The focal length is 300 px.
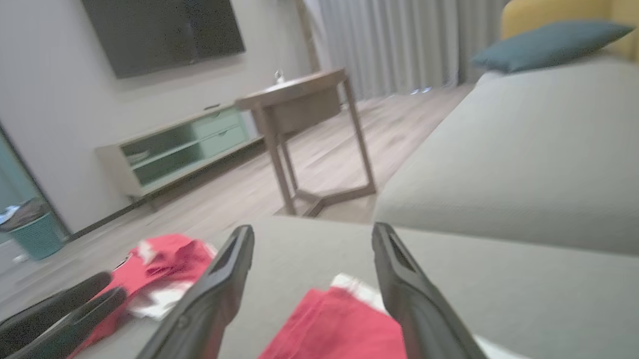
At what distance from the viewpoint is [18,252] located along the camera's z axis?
5.827ft

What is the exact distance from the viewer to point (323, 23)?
4.067m

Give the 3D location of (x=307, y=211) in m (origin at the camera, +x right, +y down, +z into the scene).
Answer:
(-0.055, 0.145, 1.331)

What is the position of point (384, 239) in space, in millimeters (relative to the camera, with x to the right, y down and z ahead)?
(22, 20, 98)

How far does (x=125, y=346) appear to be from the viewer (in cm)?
32.4

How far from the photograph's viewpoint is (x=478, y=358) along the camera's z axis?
0.185 ft

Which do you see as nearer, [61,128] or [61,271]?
[61,271]

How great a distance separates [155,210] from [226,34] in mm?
1694

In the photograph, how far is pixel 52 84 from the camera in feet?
5.921

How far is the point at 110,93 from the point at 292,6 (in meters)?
2.267

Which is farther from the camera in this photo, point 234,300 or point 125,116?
point 125,116

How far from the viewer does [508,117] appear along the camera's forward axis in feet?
2.454

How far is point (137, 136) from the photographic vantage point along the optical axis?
1.905 m

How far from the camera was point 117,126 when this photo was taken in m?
2.101

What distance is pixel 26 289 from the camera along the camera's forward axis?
4.547 feet

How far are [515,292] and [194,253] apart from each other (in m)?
0.403

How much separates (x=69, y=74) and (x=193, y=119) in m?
0.797

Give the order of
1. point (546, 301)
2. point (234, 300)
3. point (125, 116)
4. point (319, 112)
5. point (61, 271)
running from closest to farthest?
point (234, 300), point (546, 301), point (319, 112), point (61, 271), point (125, 116)

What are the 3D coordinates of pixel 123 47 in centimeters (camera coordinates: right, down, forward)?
(-136.3, -92.2, 206.2)

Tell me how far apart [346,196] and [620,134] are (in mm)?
971

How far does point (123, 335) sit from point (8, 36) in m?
2.274

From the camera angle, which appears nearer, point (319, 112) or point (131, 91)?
point (319, 112)

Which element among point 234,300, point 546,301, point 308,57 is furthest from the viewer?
point 308,57
